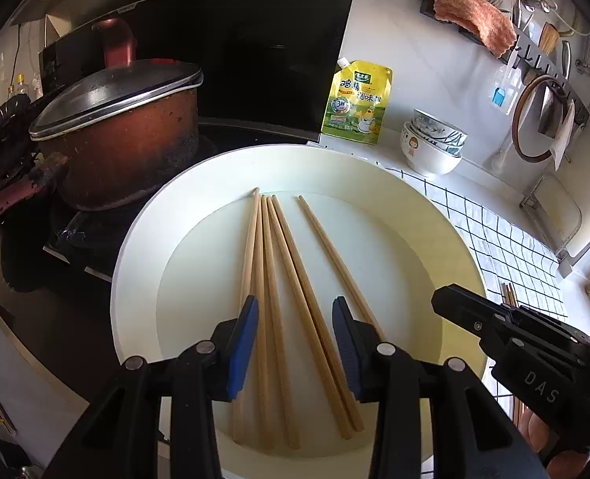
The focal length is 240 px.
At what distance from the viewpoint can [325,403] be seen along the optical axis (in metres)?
0.141

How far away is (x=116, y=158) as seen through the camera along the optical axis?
143mm

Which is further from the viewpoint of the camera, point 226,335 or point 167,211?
point 167,211

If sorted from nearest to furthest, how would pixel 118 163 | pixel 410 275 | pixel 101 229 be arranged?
pixel 118 163 < pixel 101 229 < pixel 410 275

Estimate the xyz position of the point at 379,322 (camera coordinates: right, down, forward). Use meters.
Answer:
(0.073, 0.072, 0.191)

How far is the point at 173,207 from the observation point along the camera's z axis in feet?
0.612

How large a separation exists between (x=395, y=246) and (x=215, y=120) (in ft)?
1.335

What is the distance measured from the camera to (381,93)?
405 mm

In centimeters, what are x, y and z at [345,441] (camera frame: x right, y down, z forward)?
(3.5, 14.0, 12.2)

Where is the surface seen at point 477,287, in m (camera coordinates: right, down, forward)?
(0.160, 0.042, 0.167)

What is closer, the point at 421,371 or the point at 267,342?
the point at 421,371

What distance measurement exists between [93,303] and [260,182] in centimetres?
22.2

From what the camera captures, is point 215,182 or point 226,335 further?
point 215,182

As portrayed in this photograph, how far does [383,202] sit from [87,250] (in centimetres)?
31.7

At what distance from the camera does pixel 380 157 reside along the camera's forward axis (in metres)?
0.440

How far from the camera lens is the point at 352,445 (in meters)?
0.120

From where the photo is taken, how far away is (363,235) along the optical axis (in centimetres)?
25.2

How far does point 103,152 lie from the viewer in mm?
132

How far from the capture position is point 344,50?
362mm

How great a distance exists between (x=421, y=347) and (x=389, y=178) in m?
0.175

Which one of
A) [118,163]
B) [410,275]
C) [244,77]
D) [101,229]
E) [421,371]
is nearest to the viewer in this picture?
[421,371]

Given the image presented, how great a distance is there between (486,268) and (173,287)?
416mm

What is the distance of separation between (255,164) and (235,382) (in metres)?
0.211
